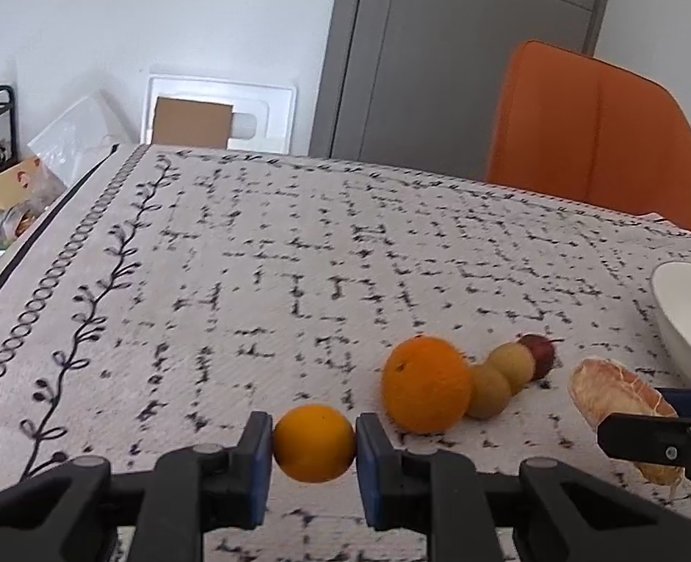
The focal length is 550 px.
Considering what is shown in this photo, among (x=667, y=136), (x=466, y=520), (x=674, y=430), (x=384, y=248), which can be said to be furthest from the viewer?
(x=667, y=136)

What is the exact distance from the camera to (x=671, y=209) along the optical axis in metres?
0.83

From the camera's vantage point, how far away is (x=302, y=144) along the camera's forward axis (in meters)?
1.73

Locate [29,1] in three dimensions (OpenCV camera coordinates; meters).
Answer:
(-0.987, -0.900, 1.358)

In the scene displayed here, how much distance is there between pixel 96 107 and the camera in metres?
1.43

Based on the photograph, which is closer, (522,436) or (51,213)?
(522,436)

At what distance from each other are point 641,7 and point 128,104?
1.65m

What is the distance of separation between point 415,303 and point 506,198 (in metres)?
0.25

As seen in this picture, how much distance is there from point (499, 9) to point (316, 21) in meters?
0.59

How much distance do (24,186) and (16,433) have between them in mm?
1550

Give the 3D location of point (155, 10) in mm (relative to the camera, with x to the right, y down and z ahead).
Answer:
(-569, -831, 1453)

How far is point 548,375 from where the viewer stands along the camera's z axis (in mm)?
293

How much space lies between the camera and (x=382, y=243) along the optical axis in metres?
0.39

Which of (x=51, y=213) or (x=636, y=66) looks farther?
(x=636, y=66)

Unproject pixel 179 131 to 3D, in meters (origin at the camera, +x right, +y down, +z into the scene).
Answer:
(-0.511, -0.468, 1.601)

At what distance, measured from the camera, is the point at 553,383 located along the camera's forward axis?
287mm

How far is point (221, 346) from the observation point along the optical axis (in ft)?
0.85

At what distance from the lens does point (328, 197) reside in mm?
437

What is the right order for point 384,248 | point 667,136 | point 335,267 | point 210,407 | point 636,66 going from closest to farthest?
1. point 210,407
2. point 335,267
3. point 384,248
4. point 667,136
5. point 636,66

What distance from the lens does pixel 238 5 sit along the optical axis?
148.2 centimetres

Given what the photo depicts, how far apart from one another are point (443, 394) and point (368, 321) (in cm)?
8.4

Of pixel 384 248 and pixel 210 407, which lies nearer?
pixel 210 407

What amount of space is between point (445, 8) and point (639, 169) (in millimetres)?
971
